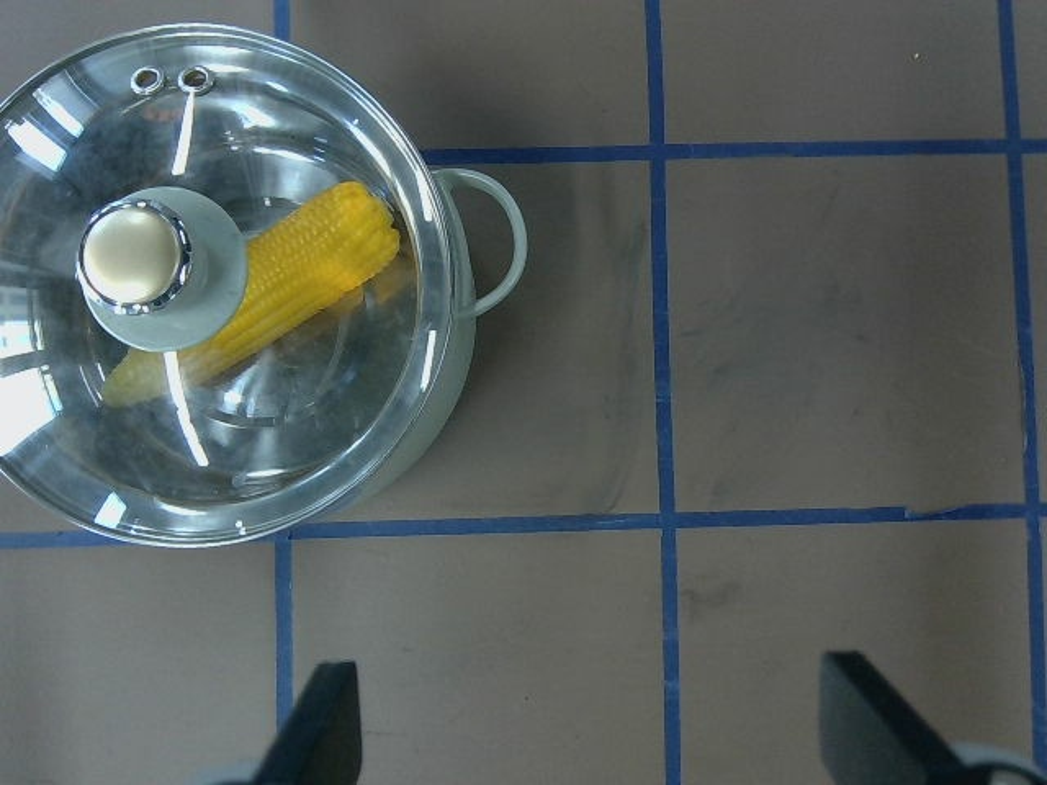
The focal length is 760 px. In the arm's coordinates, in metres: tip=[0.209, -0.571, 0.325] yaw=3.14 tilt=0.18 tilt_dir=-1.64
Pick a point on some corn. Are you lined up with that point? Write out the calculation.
Corn: at (311, 272)
Spot straight below the gripper: (544, 530)
Error right in the picture: about -0.119 m
Error up in the picture: about 0.144 m
Picture right, in the arm's axes = (cos(yaw), sin(yaw)) = (cos(3.14), sin(3.14)) = (-1.000, 0.002)
Picture up, in the arm's axes = (-sin(yaw), cos(yaw)) = (-0.002, -1.000)
Move = error right * picture right + error up * picture up = -0.119 * (-1.000, 0.002) + 0.144 * (-0.002, -1.000) = (0.119, -0.144) m
Target = tip + move = (0.209, -0.571) + (0.119, -0.144) = (0.328, -0.715) m
Distance to move = sqrt(0.119^2 + (-0.144)^2) = 0.187 m
Lined up (within 0.02 m)? 0.187 >= 0.02, so no
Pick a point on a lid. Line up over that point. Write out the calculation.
Lid: at (213, 278)
Spot straight below the gripper: (544, 530)
Error right in the picture: about -0.138 m
Error up in the picture: about 0.122 m
Picture right, in the arm's axes = (cos(yaw), sin(yaw)) = (cos(3.14), sin(3.14)) = (-1.000, 0.002)
Picture up, in the arm's axes = (-sin(yaw), cos(yaw)) = (-0.002, -1.000)
Move = error right * picture right + error up * picture up = -0.138 * (-1.000, 0.002) + 0.122 * (-0.002, -1.000) = (0.138, -0.122) m
Target = tip + move = (0.209, -0.571) + (0.138, -0.122) = (0.347, -0.693) m
Distance to move = sqrt(0.138^2 + (-0.122)^2) = 0.184 m
Lined up to begin with (within 0.02 m)? 0.184 >= 0.02, so no
